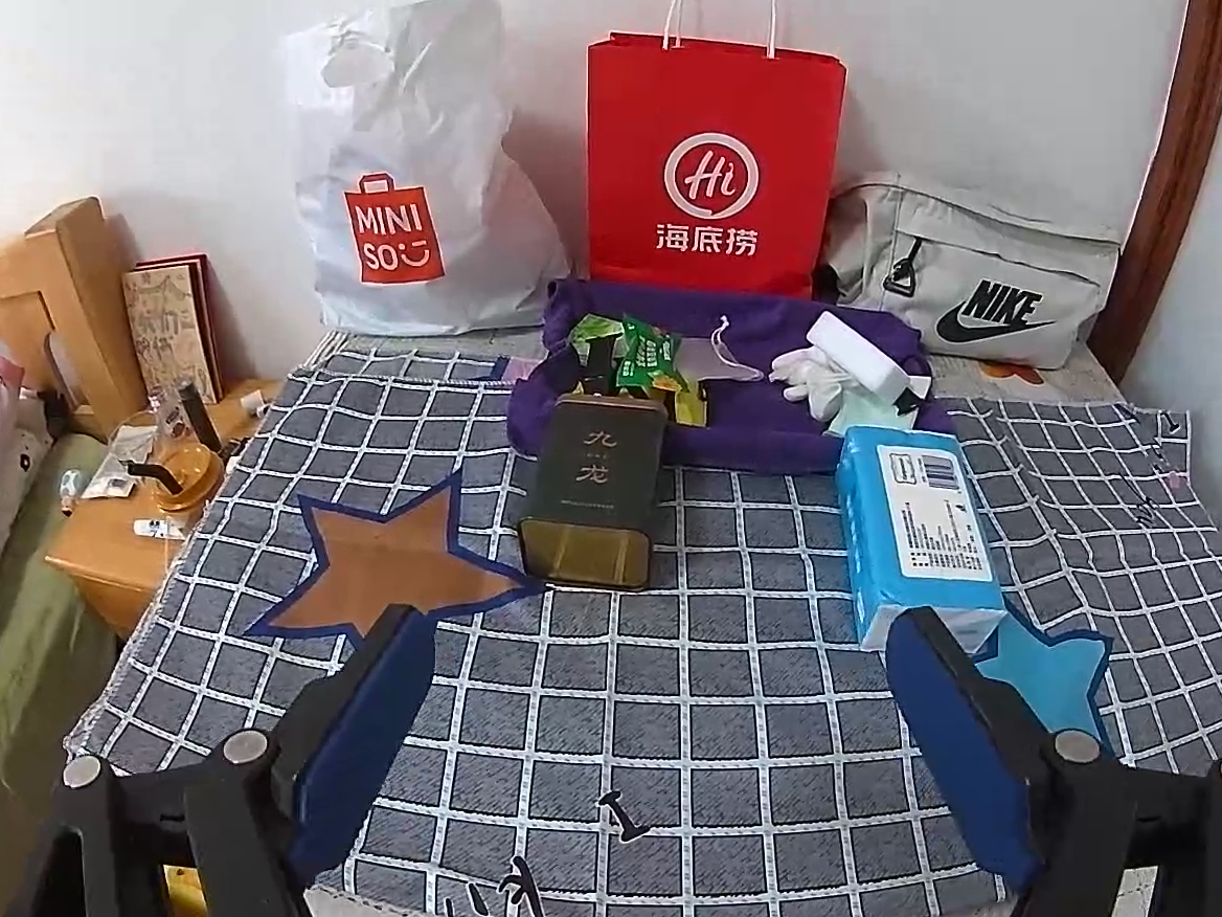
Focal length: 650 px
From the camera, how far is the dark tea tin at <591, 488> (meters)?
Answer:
The camera is 0.385 m from the dark tea tin at <591, 488>.
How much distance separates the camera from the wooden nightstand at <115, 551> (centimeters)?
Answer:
Estimated at 56.3 cm.
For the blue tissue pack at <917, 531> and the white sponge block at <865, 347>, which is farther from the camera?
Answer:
It's the white sponge block.
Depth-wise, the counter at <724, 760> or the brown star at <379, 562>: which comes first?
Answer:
The counter is the nearer one.
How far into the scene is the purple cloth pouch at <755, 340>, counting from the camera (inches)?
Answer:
The purple cloth pouch at <755, 340> sits about 24.2 in away.
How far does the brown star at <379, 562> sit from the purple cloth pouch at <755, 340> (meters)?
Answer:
About 0.397 m, straight-line.
